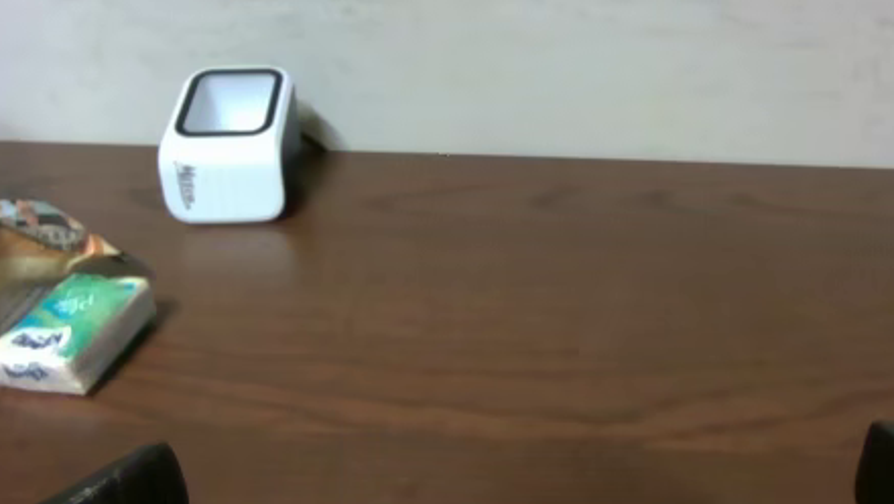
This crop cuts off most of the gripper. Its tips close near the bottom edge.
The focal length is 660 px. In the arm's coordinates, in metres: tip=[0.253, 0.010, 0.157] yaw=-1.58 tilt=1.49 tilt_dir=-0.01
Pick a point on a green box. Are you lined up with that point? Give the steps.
Green box: at (68, 332)
Going straight down, the gripper lands: below the picture
Error right in the picture ≈ -0.229 m
Error up in the picture ≈ 0.209 m
Picture right, in the arm's axes = (cos(yaw), sin(yaw)) = (cos(-1.58), sin(-1.58)) = (-0.009, -1.000)
Picture up, in the arm's axes = (-sin(yaw), cos(yaw)) = (1.000, -0.009)
Move = error right · picture right + error up · picture up = -0.229 · (-0.009, -1.000) + 0.209 · (1.000, -0.009) = (0.211, 0.227) m
Goal = tip + move = (0.253, 0.010) + (0.211, 0.227) = (0.464, 0.237) m
Distance to move = √(0.211² + 0.227²) = 0.310 m
Lined up (within 0.02 m)? 0.310 ≥ 0.02, so no
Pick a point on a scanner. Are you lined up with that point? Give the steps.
Scanner: at (230, 141)
Going straight down, the gripper lands: below the picture
Error right in the picture ≈ -0.201 m
Error up in the picture ≈ 0.382 m
Picture right, in the arm's axes = (cos(yaw), sin(yaw)) = (cos(-1.58), sin(-1.58)) = (-0.009, -1.000)
Picture up, in the arm's axes = (-sin(yaw), cos(yaw)) = (1.000, -0.009)
Move = error right · picture right + error up · picture up = -0.201 · (-0.009, -1.000) + 0.382 · (1.000, -0.009) = (0.384, 0.198) m
Goal = tip + move = (0.253, 0.010) + (0.384, 0.198) = (0.637, 0.208) m
Distance to move = √(0.384² + 0.198²) = 0.432 m
Lined up (within 0.02 m)? 0.432 ≥ 0.02, so no
